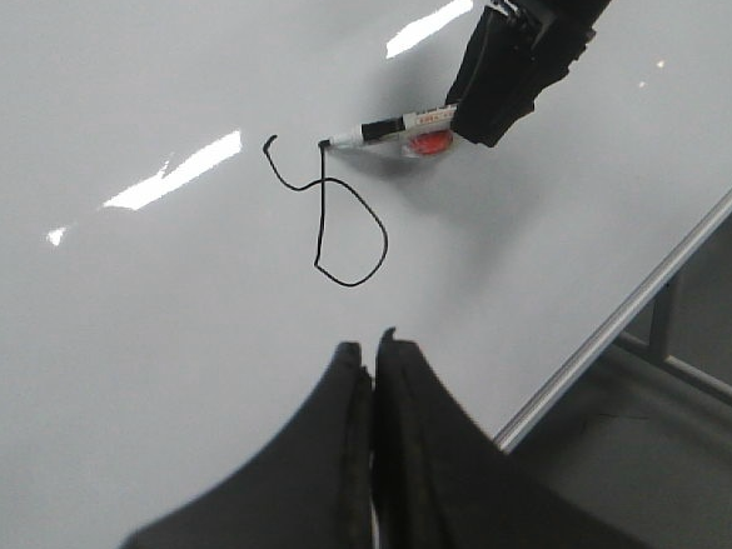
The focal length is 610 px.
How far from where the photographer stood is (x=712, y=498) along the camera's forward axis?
44.77 inches

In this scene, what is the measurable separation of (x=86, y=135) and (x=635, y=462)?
1201 millimetres

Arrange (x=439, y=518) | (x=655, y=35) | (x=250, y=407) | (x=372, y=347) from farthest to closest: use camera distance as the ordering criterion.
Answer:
(x=655, y=35)
(x=372, y=347)
(x=250, y=407)
(x=439, y=518)

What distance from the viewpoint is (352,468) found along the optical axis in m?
0.073

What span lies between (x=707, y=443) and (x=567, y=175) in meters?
0.969

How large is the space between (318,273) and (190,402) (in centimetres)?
11.1

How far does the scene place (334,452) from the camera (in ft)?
0.251

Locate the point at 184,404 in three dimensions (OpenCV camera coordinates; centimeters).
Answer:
(-10.6, 7.6, 36.7)

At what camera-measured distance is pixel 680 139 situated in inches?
22.17

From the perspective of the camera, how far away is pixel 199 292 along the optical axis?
1.220 feet

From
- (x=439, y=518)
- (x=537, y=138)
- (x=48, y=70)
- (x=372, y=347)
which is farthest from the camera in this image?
(x=537, y=138)

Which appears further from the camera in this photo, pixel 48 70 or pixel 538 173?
pixel 538 173

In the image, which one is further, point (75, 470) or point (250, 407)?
point (250, 407)

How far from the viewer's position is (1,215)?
0.325 m

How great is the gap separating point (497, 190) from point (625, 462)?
0.966 metres

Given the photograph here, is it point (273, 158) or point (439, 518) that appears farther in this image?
point (273, 158)

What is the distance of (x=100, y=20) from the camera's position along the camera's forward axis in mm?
347

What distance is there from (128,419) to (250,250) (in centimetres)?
11.8

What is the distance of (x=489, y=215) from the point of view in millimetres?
468

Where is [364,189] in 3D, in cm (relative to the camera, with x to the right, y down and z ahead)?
(-0.1, -5.9, 42.2)

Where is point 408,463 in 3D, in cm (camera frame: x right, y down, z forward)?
(0.5, 2.4, 7.8)

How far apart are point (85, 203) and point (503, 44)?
24.9 cm

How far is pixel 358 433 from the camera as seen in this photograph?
3.43 inches
